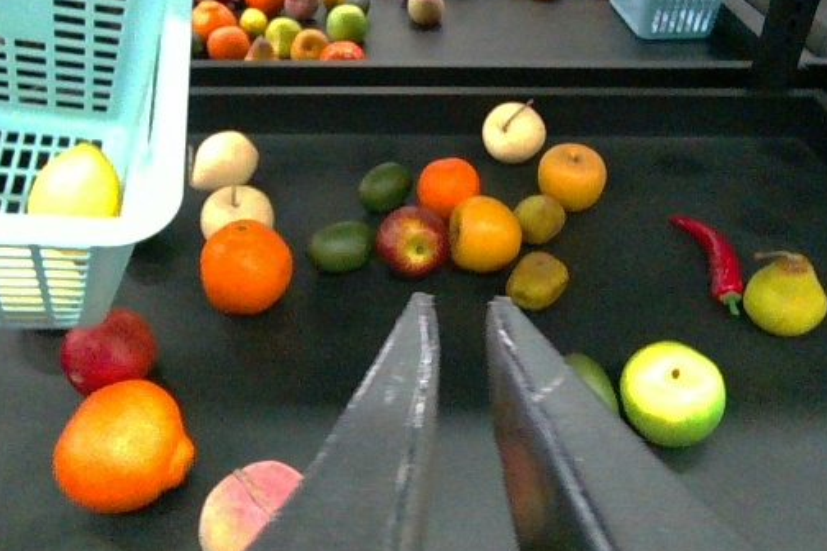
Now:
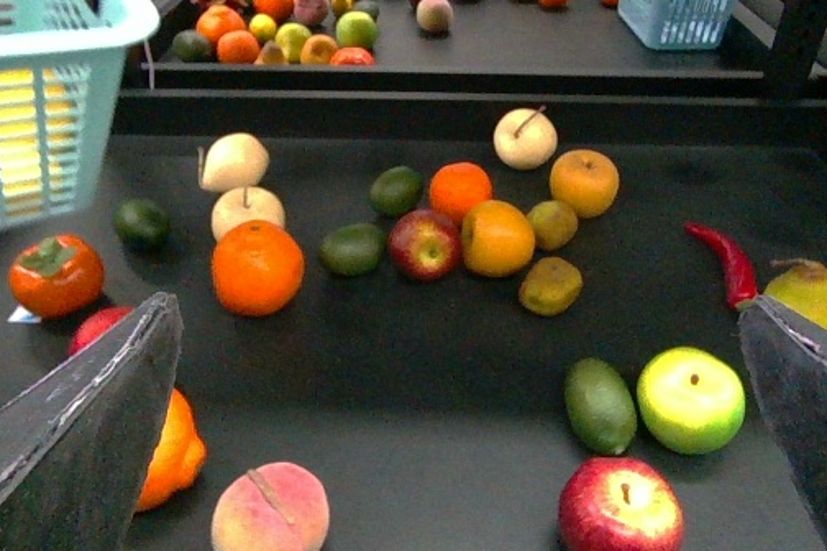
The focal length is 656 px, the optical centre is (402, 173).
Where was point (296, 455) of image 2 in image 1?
[284, 452]
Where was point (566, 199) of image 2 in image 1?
[553, 193]
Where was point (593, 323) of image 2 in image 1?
[579, 317]
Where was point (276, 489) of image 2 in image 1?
[262, 488]
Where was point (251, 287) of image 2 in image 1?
[239, 287]
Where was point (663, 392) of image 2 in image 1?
[645, 386]
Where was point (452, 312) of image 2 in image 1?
[439, 308]
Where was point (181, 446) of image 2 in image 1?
[169, 447]
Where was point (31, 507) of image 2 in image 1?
on the gripper
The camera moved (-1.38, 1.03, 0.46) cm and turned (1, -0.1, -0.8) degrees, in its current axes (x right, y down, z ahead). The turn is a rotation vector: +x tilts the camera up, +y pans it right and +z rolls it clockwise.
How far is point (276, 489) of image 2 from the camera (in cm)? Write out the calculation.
Match in image 1: (262, 488)
Lens distortion: small
Without the rotation = (262, 488) rotated by (-1, 0.1, 0.8) degrees = (258, 500)
Disparity in x = 258 − 276 = -18 px
Pixels from centre = 258 − 402 = -144 px
Depth = (focal length × move right − pixels from centre × move ahead) / disparity = (656 × (-1.38) − (-144) × 0.46) / (-18) = (-905.28 − (-66.24)) / (-18) = -839.04 / (-18) = 46.6 cm
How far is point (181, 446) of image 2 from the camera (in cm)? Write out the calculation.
Match in image 1: (169, 447)
Lens distortion: small
Without the rotation = (169, 447) rotated by (-1, 0.1, 0.8) degrees = (165, 457)
Disparity in x = 165 − 181 = -16 px
Pixels from centre = 165 − 402 = -237 px
Depth = (focal length × move right − pixels from centre × move ahead) / disparity = (656 × (-1.38) − (-237) × 0.46) / (-16) = (-905.28 − (-109.02)) / (-16) = -796.26 / (-16) = 49.8 cm
